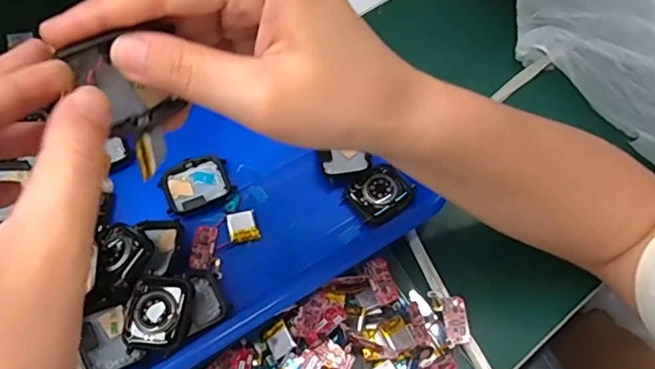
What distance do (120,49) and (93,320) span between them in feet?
0.62

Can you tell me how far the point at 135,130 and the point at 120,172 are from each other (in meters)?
0.18

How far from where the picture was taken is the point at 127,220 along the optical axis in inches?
13.63

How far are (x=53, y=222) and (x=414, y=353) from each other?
0.23 metres

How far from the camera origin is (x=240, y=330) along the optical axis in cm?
32.2

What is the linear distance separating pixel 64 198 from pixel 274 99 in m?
0.07

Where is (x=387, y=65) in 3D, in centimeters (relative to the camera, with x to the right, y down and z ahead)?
(2.2, -4.5, 19.8)

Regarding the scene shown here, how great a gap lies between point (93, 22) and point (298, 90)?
0.07 metres

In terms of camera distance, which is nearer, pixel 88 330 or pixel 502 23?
pixel 88 330

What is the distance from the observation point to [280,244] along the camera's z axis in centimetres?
35.4

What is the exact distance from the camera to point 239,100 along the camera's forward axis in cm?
17.2

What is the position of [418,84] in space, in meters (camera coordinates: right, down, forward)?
(0.036, -0.039, 0.206)

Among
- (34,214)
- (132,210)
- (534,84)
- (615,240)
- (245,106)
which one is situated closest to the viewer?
(34,214)

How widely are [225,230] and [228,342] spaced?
74 millimetres

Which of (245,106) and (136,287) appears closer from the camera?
(245,106)

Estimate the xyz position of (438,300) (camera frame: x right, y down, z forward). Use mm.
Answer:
(73, 76, 345)

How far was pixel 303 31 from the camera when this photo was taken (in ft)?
0.58

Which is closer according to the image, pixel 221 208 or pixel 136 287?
pixel 136 287

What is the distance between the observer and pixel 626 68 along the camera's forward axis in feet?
1.23

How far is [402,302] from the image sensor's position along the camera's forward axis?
339 mm

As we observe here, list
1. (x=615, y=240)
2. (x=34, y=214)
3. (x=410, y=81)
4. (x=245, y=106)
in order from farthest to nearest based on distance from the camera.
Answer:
(x=615, y=240)
(x=410, y=81)
(x=245, y=106)
(x=34, y=214)

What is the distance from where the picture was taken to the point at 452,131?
0.22 meters

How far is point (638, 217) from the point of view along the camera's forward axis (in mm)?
294
